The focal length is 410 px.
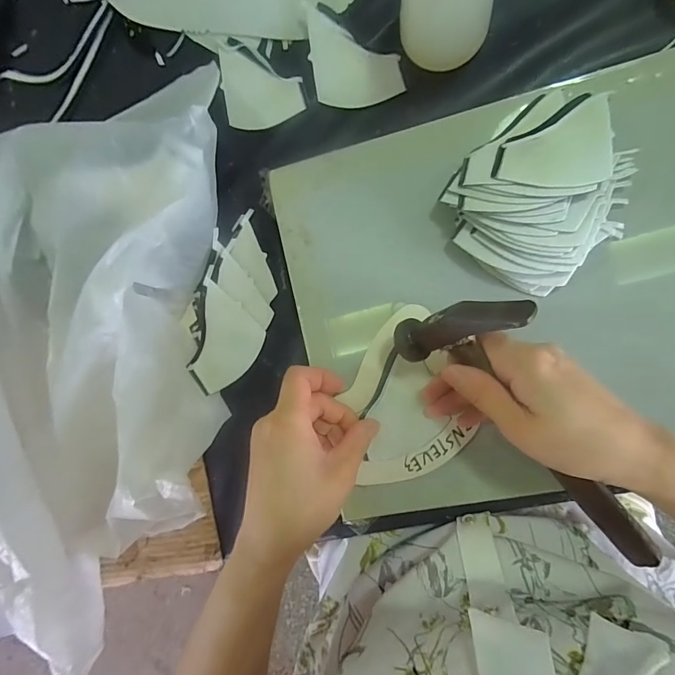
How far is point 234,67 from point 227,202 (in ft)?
0.379

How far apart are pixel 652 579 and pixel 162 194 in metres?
0.479

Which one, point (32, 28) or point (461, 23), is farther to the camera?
point (32, 28)

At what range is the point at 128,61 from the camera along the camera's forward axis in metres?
0.368

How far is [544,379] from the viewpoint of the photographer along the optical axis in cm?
22.5

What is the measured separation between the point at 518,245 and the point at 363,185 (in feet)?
0.404

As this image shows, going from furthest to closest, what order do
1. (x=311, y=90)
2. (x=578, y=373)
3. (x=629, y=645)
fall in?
1. (x=311, y=90)
2. (x=578, y=373)
3. (x=629, y=645)

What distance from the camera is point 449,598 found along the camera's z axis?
274mm

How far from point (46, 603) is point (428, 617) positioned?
264 mm

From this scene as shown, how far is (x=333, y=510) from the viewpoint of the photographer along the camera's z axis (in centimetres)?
26.2

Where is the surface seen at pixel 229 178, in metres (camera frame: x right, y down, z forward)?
(-0.093, -0.136, 0.348)

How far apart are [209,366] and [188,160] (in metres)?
0.162

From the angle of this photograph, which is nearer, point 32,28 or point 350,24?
point 350,24

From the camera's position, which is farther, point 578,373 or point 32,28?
point 32,28

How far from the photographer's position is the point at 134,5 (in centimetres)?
35.2

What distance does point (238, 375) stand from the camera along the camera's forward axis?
1.153ft

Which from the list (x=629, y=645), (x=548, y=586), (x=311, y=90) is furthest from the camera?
(x=311, y=90)

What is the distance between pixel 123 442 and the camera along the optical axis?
280 millimetres

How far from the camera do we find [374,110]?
33.0 cm

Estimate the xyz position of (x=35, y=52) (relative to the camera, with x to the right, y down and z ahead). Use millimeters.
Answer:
(-285, -269, 385)

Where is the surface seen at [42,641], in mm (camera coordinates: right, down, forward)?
(-204, 210, 283)

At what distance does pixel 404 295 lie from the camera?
316mm

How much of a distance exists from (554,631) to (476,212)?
24.4 cm
